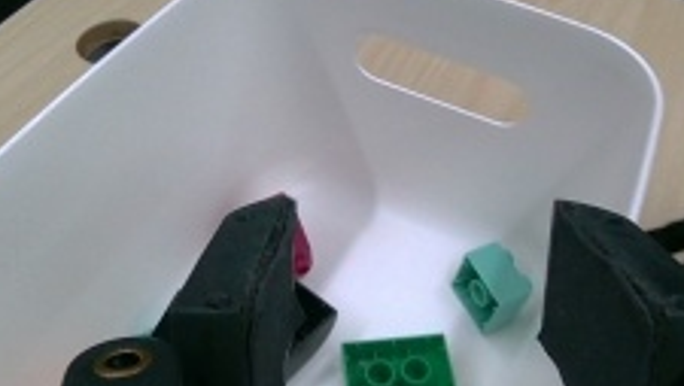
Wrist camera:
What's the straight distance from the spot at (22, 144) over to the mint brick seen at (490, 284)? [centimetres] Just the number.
20.3
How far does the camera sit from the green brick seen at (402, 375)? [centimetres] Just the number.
28.5
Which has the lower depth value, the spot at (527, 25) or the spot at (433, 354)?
spot at (527, 25)
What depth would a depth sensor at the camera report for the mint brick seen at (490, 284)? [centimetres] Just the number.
30.5
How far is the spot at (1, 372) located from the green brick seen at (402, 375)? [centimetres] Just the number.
15.7
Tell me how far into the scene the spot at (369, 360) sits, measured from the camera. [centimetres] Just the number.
29.6
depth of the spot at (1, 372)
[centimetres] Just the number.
23.5
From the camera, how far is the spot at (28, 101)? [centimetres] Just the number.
43.8
